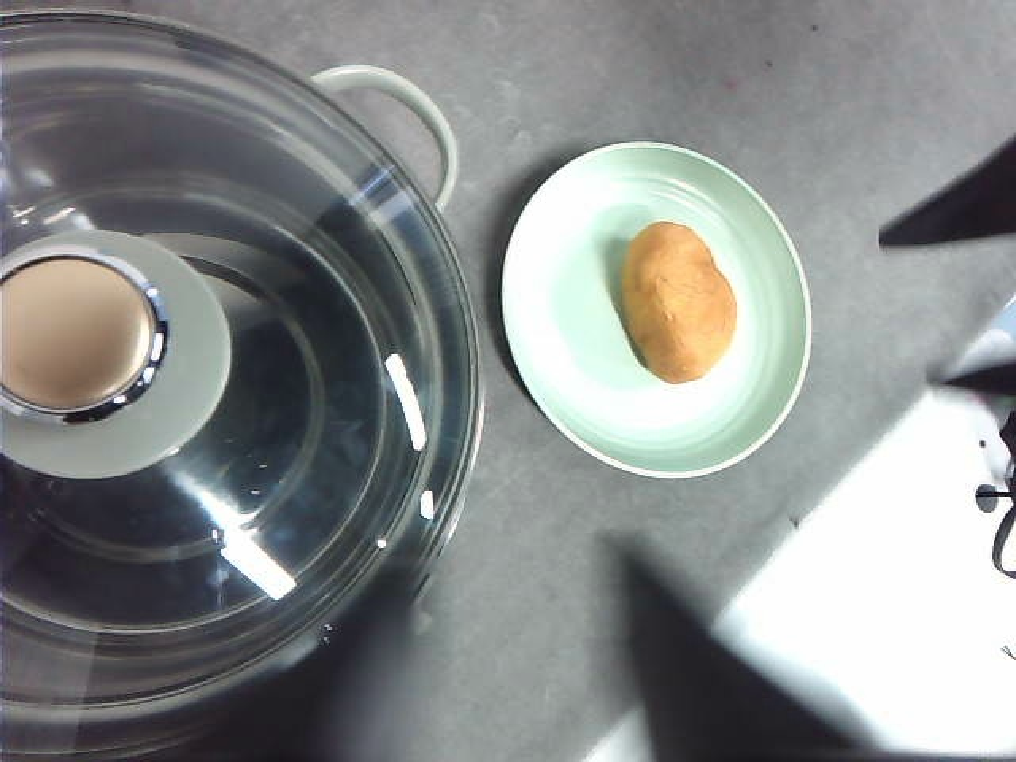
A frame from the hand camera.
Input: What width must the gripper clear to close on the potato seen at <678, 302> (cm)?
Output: 6.4 cm or so.
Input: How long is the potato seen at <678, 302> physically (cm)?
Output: It's about 9.0 cm long.
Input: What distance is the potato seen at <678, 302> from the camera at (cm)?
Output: Roughly 42.0 cm.
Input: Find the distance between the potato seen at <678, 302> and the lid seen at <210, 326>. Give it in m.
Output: Around 0.277 m.
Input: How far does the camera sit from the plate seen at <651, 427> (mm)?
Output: It's about 442 mm away.
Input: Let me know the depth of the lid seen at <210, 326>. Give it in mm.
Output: Maybe 211 mm.
